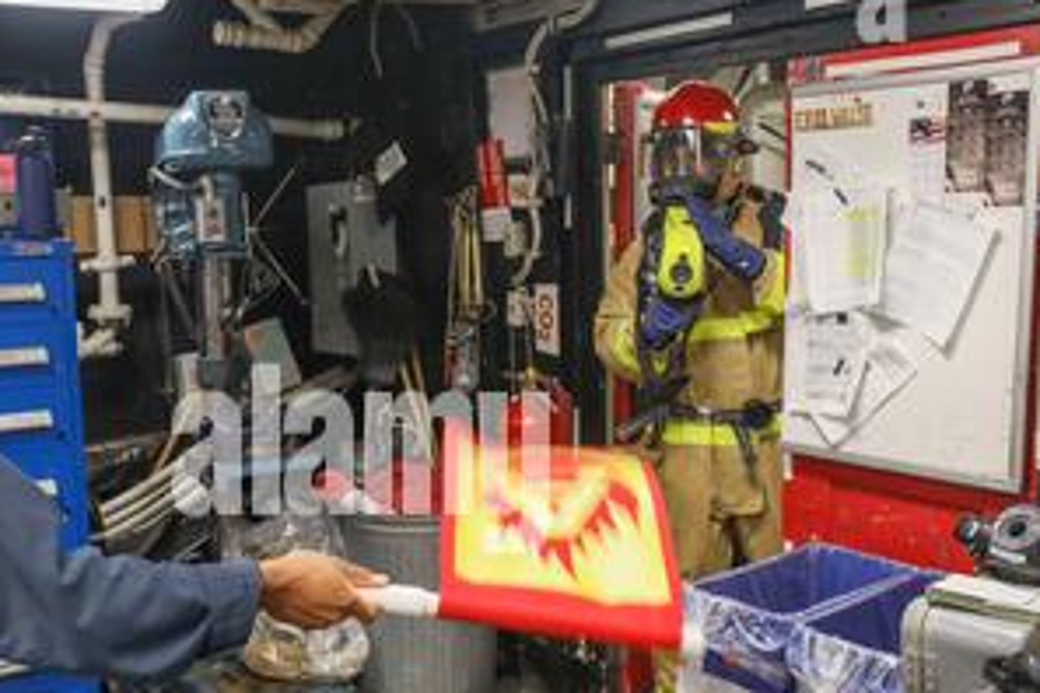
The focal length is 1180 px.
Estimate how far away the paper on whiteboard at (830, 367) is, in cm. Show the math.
Edges: (832, 314), (832, 419)
Actual span ≈ 29.6 cm
Span in the image = 419 - 314 = 105 px
Depth = focal length × actual span / span in the image = 1180 × 29.6 / 105 = 332.6 cm
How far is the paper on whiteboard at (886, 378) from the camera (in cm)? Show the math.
Edges: (886, 332), (863, 425)
Actual span ≈ 26.1 cm
Span in the image = √((886 - 863)² + (425 - 332)²) = 96 px
Depth = focal length × actual span / span in the image = 1180 × 26.1 / 96 = 320.8 cm
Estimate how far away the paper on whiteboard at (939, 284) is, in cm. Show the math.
Edges: (963, 199), (914, 333)
Actual span ≈ 37.2 cm
Span in the image = √((963 - 914)² + (333 - 199)²) = 143 px
Depth = focal length × actual span / span in the image = 1180 × 37.2 / 143 = 307.0 cm
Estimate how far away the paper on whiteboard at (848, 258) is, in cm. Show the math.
Edges: (837, 187), (837, 313)
Actual span ≈ 34.5 cm
Span in the image = 313 - 187 = 126 px
Depth = focal length × actual span / span in the image = 1180 × 34.5 / 126 = 323.1 cm
